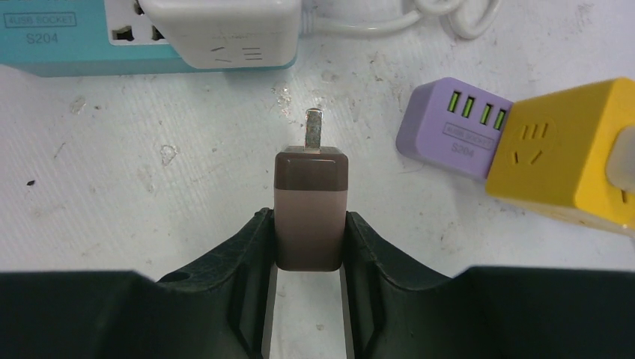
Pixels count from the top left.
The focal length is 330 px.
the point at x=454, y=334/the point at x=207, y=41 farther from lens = The point at x=207, y=41.
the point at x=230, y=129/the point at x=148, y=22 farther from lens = The point at x=230, y=129.
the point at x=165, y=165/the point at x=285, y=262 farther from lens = The point at x=165, y=165.
